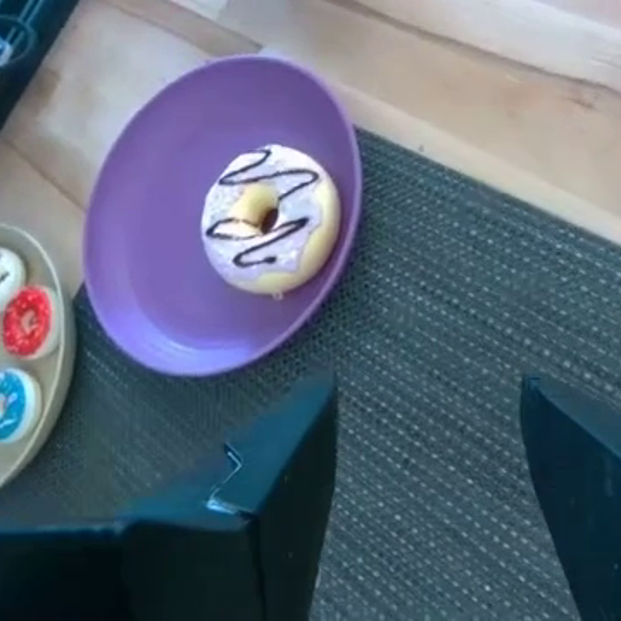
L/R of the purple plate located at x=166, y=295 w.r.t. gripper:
left
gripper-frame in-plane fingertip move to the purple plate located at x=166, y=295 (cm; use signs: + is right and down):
[-15, 6]
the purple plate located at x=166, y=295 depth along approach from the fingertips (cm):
24
